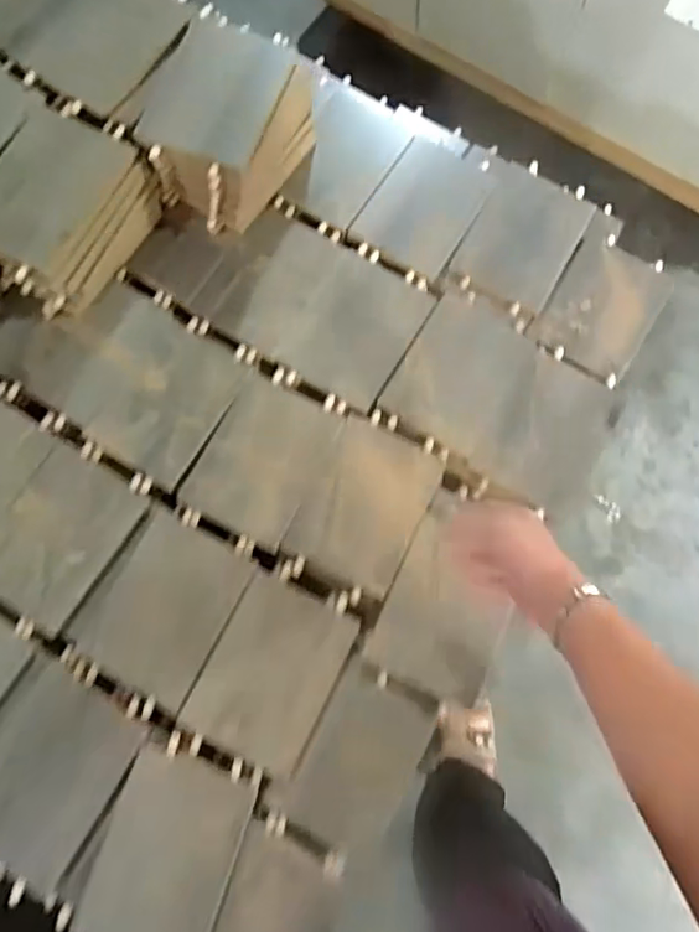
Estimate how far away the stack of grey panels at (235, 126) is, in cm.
76.7
